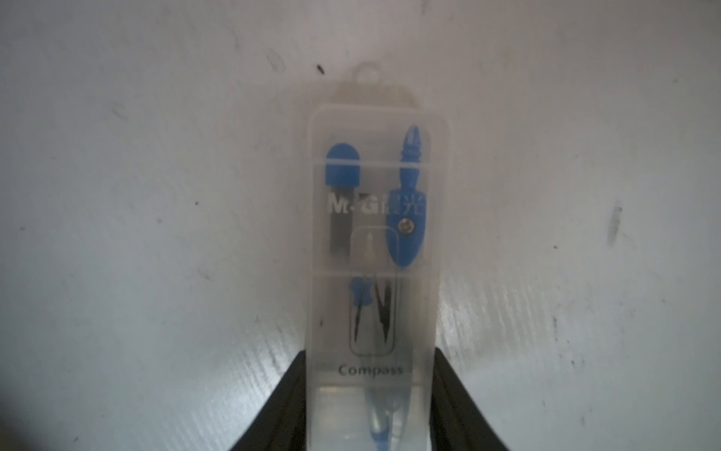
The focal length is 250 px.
Operator: Tell me: pixel (x=295, y=403) or pixel (x=458, y=361), which is nearer the camera?
Robot: pixel (x=295, y=403)
Operator: What depth would a depth sensor at the camera report for pixel (x=614, y=120)? (Unit: cm) Roughly is fine. Spell it out.
Robot: nine centimetres
Operator: What distance separates pixel (x=95, y=58) from the camera? (Unit: cm) Roughly is fine. Spell it out.
Robot: eight centimetres
Operator: Estimate the camera's range to pixel (x=542, y=338). (Unit: cm) Roughly is fine. Spell it out.
Robot: ten centimetres
Operator: I need the actual distance from pixel (x=157, y=145) to pixel (x=435, y=326), not the on-screen one. (Unit: cm) Roughly is fine. Spell it out.
Robot: eleven centimetres
